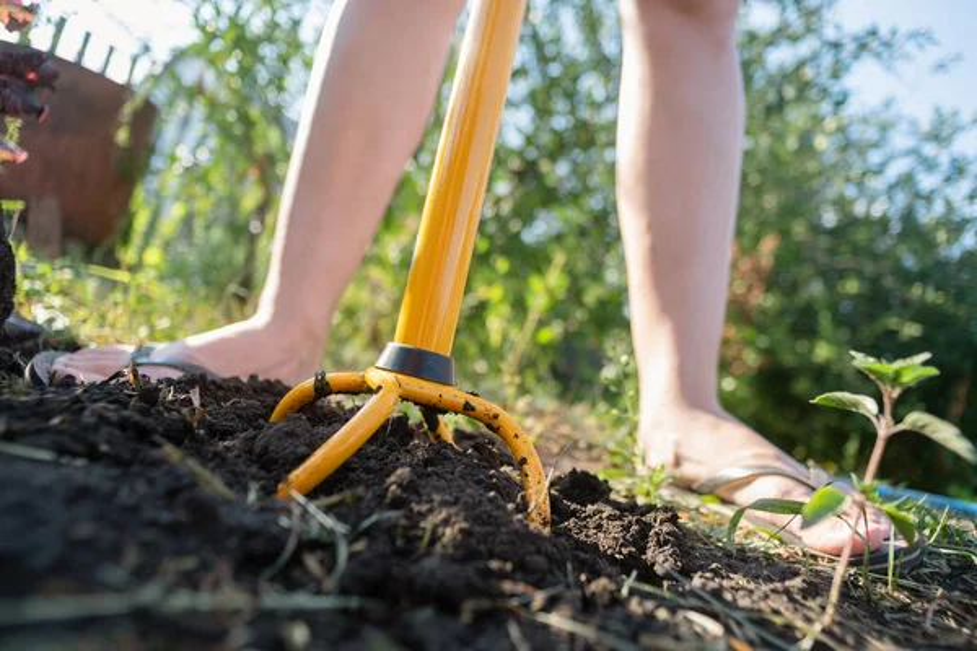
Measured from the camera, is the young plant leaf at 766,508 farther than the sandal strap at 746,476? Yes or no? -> no
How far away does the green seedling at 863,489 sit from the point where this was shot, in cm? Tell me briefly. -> In this image, the depth of the green seedling at 863,489 is roughly 60.6 centimetres.
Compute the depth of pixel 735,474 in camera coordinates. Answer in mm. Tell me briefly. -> The depth of pixel 735,474 is 864 millimetres.
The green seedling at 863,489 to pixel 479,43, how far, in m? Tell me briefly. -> distance from the green seedling at 863,489 to pixel 479,43 is roughly 0.380 metres
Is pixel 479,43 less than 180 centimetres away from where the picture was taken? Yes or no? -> yes
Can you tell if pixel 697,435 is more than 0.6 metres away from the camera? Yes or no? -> yes
